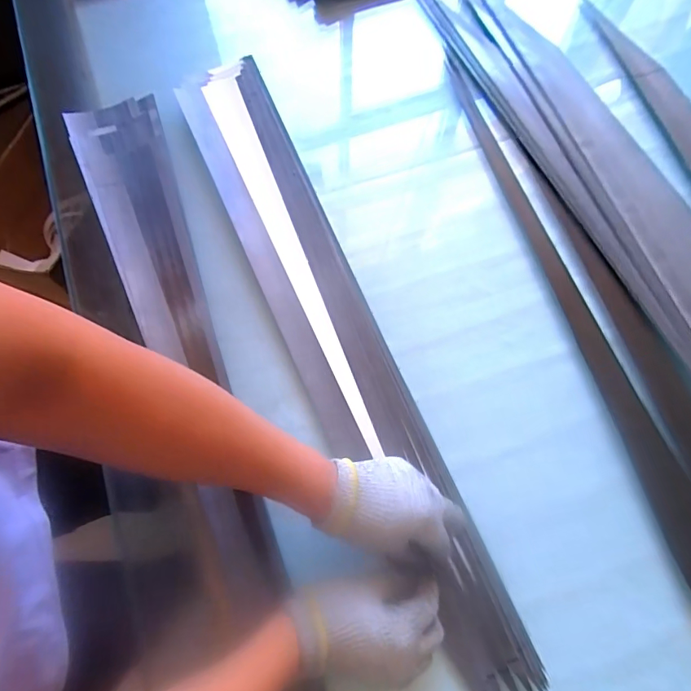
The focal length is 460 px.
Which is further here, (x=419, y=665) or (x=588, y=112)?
(x=588, y=112)

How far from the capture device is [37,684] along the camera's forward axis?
33.5 centimetres

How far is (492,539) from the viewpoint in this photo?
18.10 inches

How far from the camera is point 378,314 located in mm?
562

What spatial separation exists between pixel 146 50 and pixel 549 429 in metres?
0.897

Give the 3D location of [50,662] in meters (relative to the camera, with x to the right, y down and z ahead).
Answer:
(-0.236, 0.254, 0.354)

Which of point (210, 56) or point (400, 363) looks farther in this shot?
point (210, 56)

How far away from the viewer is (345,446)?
47.0 cm

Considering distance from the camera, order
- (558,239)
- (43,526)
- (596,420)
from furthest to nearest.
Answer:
1. (558,239)
2. (596,420)
3. (43,526)

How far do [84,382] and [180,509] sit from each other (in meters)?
0.946

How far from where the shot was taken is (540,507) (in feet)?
1.519

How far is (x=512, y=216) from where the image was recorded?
606 millimetres

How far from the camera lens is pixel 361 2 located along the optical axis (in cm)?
79.2

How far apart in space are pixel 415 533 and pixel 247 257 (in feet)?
1.229

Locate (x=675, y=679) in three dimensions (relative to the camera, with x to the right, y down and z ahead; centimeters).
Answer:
(29.9, 30.3, 41.1)

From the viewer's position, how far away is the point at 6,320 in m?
0.241

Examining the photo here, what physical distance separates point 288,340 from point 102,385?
26.7cm

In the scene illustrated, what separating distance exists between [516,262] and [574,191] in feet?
0.405

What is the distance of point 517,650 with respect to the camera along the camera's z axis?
400mm

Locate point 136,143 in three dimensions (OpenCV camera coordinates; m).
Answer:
(-0.281, -0.270, 0.623)

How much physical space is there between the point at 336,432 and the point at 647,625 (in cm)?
34.4

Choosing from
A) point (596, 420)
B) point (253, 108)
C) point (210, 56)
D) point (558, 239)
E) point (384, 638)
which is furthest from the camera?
point (210, 56)

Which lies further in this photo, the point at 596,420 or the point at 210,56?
the point at 210,56
